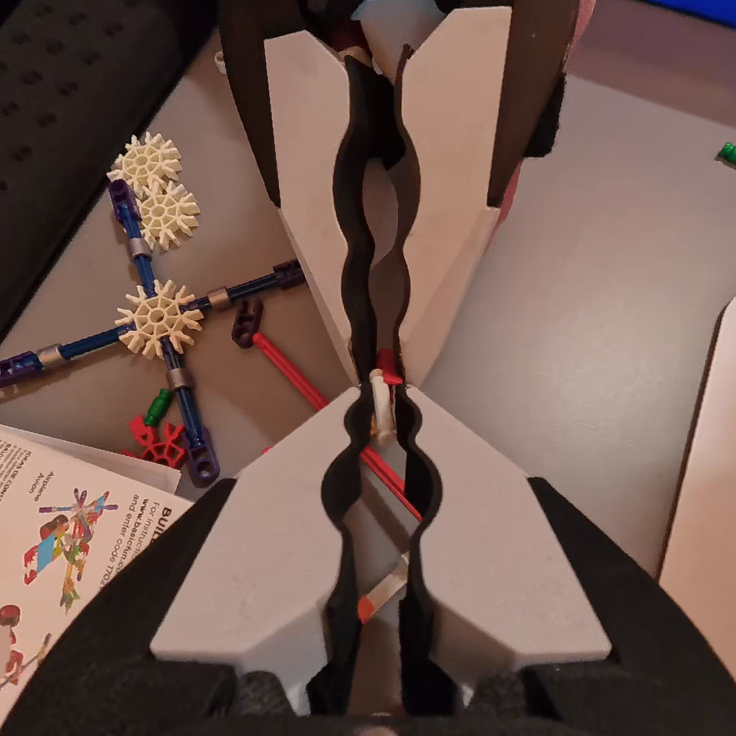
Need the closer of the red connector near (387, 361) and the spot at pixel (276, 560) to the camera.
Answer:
the spot at pixel (276, 560)
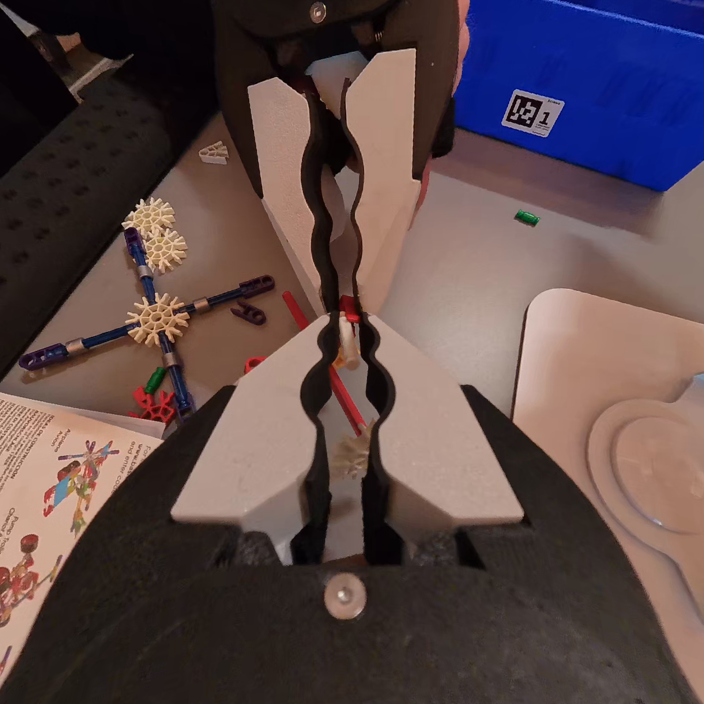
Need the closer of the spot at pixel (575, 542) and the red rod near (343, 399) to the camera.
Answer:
the spot at pixel (575, 542)
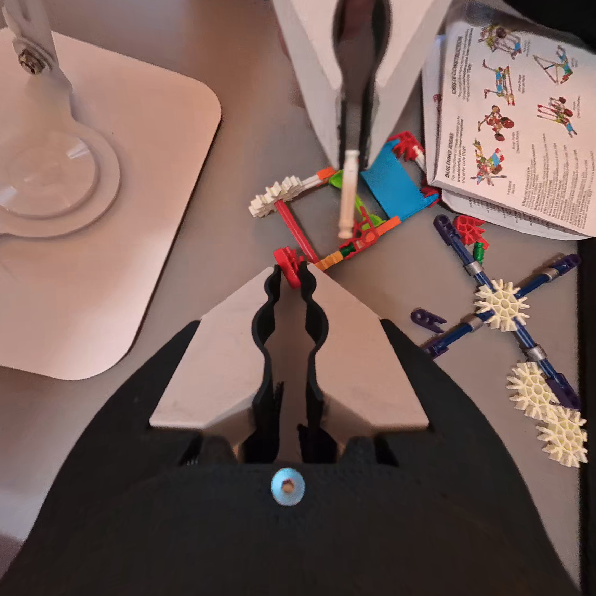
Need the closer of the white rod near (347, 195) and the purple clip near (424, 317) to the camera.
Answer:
the white rod
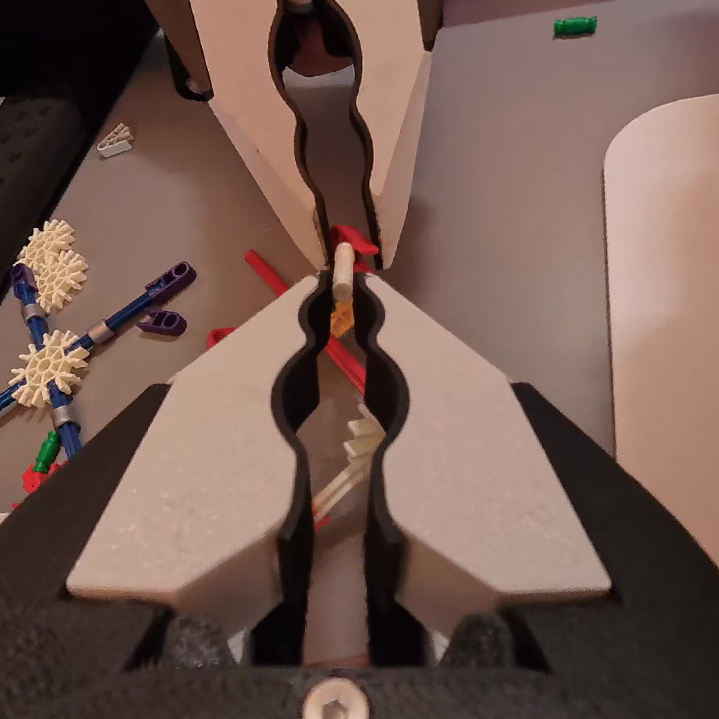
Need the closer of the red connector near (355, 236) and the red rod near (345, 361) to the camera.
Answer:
the red connector
